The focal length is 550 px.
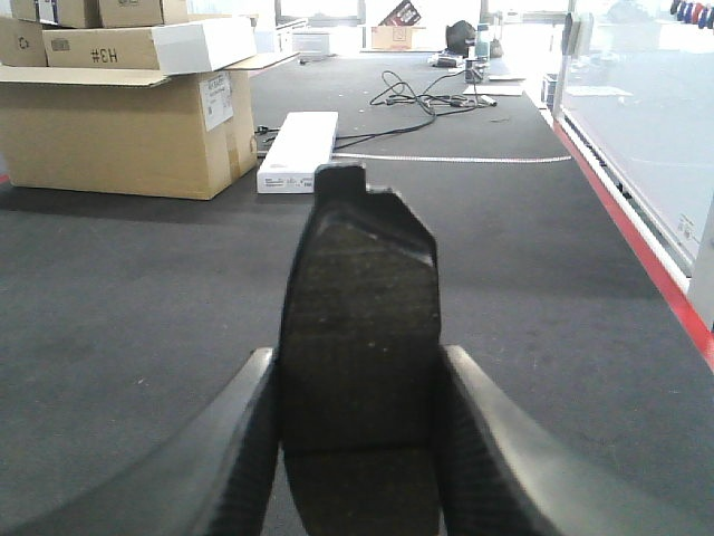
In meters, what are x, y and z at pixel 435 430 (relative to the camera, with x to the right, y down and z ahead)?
(0.017, 0.038, 0.118)

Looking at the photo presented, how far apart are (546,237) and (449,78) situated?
155.7cm

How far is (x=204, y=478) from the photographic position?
73 millimetres

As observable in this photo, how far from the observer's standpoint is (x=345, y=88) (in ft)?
7.014

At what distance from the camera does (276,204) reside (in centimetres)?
101.9

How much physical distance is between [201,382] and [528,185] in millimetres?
760

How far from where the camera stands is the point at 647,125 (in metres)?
0.931

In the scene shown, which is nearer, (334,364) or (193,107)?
(334,364)

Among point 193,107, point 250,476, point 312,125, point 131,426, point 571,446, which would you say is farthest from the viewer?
point 312,125

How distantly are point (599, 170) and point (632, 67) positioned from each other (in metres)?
0.219

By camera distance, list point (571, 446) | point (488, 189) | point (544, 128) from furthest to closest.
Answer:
point (544, 128)
point (488, 189)
point (571, 446)

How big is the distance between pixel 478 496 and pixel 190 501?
4.3 centimetres

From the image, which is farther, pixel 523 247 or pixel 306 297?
pixel 523 247

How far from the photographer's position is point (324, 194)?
0.387ft

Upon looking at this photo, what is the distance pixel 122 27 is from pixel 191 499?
1078mm

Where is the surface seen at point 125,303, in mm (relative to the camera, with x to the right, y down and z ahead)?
(-294, 68, 714)

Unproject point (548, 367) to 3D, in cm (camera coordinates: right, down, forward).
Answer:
(19.9, 12.2, 57.7)

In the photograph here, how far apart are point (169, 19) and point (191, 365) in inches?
26.80

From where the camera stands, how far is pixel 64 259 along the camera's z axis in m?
0.833

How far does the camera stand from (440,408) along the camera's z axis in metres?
0.114

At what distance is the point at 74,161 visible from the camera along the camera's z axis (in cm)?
106.5

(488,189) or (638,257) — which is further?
(488,189)

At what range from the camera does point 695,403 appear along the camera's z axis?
1.716 ft
